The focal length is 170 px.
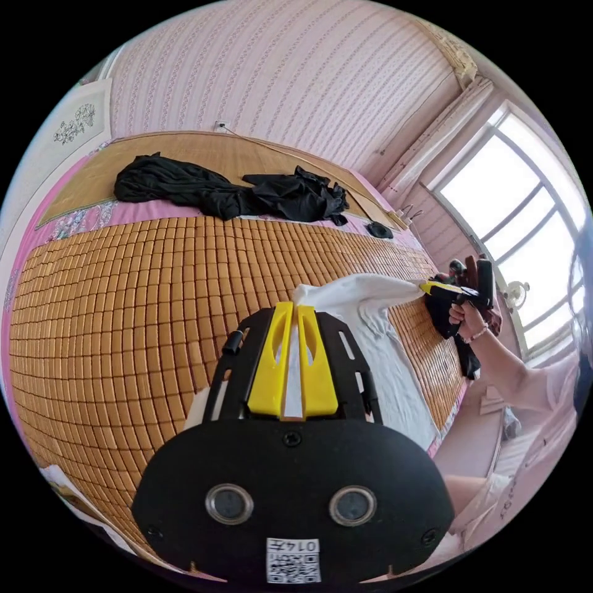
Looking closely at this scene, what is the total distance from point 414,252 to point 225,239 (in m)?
1.224

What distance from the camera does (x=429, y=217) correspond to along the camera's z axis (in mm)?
1540

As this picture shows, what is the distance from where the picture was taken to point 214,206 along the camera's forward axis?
42.6 centimetres

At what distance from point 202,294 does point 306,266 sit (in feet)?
0.959

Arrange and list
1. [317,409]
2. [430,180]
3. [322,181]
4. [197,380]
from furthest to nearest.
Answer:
[430,180], [322,181], [197,380], [317,409]

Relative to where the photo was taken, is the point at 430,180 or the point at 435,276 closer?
the point at 435,276

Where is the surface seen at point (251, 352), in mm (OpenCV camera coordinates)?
(-23, 24, 81)

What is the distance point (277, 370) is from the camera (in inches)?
2.91

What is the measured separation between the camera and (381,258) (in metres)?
0.748

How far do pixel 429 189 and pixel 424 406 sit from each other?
2359 millimetres

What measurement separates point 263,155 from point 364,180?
1233mm

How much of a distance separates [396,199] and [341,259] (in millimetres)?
1972

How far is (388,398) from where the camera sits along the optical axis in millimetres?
396

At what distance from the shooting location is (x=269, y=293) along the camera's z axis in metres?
0.403

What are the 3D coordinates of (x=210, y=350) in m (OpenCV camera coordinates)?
(-0.159, 0.088, 0.286)

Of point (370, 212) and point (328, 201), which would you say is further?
point (370, 212)

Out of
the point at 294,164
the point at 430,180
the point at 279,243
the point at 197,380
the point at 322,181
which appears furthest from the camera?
the point at 430,180

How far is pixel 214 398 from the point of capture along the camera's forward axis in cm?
6.1

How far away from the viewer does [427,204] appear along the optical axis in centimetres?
152.7

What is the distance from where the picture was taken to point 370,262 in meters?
0.677

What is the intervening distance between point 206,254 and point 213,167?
0.545 m

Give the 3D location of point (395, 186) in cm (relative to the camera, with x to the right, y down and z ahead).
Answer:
(115.2, -137.3, 159.7)
